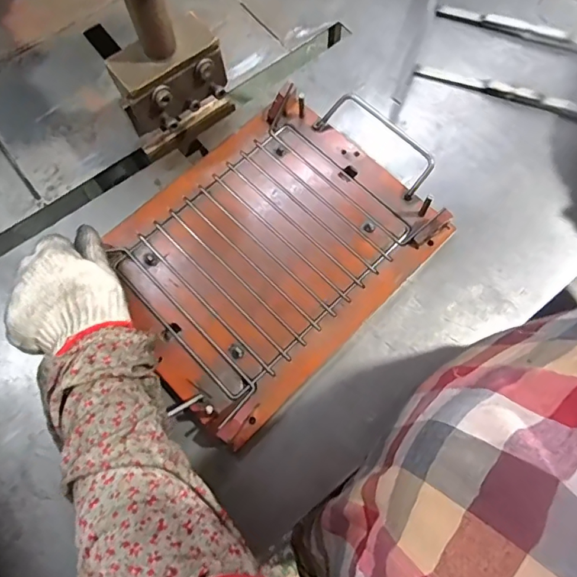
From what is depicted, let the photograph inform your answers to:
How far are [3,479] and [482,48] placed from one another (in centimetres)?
68.5

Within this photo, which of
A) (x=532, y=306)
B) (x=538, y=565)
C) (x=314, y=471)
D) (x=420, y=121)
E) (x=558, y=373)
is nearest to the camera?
(x=538, y=565)

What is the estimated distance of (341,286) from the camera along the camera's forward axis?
0.464m

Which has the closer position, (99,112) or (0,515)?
(0,515)

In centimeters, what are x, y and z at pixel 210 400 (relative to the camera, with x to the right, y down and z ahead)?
(-7.1, 10.1, 43.2)

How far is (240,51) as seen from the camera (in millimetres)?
581

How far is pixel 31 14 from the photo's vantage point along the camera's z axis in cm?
59.5

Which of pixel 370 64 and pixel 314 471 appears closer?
pixel 314 471

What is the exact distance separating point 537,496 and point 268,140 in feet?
1.435

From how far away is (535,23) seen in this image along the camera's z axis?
22.44 inches

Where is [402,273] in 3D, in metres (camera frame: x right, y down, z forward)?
(0.113, -0.015, 0.470)

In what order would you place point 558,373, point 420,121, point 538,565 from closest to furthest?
point 538,565, point 558,373, point 420,121

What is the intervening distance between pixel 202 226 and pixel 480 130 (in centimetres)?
32.9

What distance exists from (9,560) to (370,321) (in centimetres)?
37.8

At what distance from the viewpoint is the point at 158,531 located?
0.268 m

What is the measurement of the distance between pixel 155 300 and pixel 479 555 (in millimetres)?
364

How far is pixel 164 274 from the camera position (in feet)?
1.550

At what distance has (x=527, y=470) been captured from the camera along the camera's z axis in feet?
0.598

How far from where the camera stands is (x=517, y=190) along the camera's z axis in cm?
50.8

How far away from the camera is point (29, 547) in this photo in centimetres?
41.4

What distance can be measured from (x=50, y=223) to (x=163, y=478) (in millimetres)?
334

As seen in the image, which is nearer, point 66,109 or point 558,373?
point 558,373

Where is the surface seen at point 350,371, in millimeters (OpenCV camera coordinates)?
(58, 79, 447)
